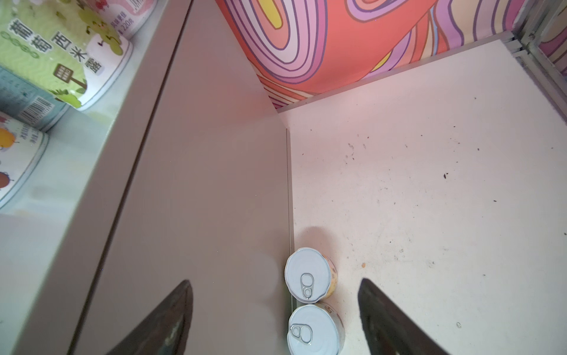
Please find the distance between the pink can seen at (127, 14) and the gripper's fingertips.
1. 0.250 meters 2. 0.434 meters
1.
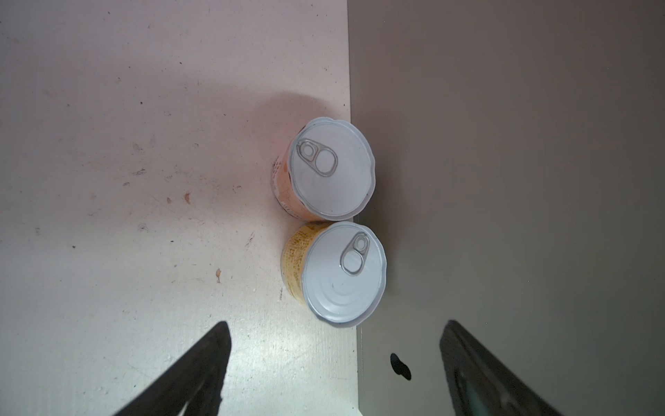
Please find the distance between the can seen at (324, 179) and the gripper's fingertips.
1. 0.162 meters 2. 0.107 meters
2.
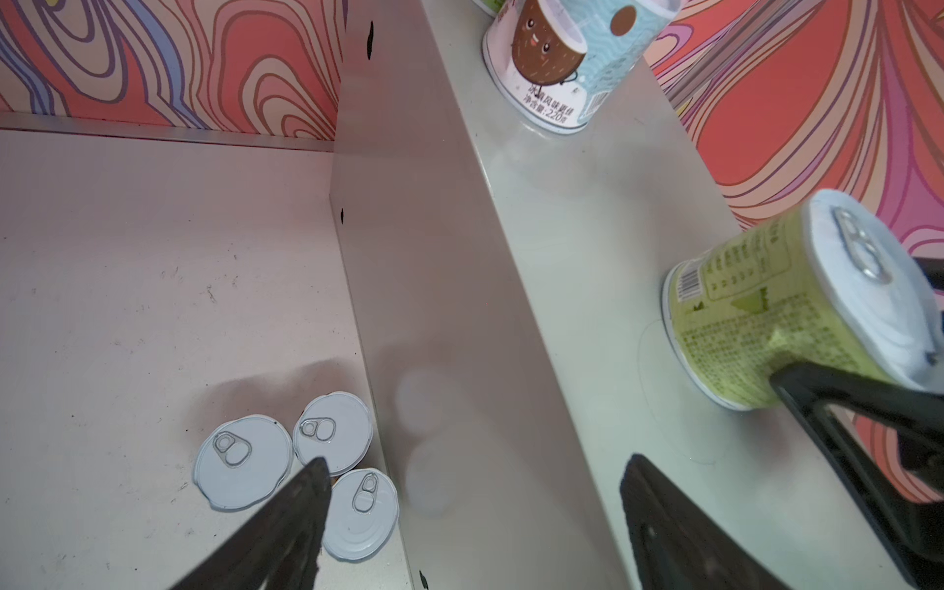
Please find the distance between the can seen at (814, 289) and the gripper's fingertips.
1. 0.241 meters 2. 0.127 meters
2.
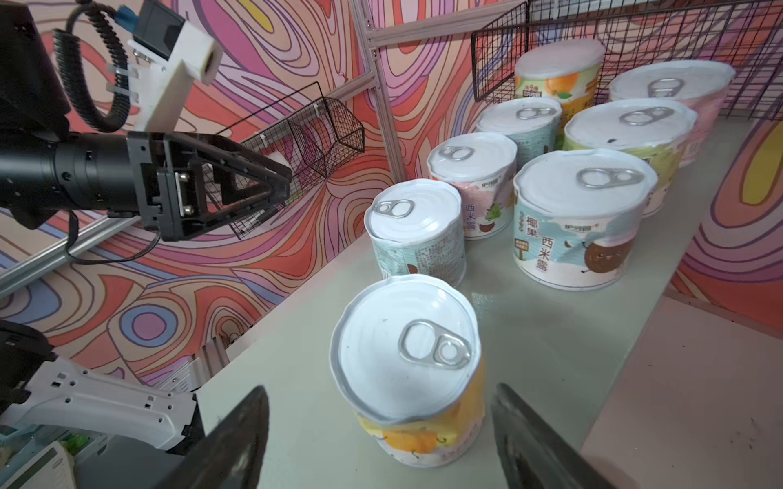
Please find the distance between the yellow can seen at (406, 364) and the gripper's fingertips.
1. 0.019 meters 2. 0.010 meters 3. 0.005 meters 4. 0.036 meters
4.
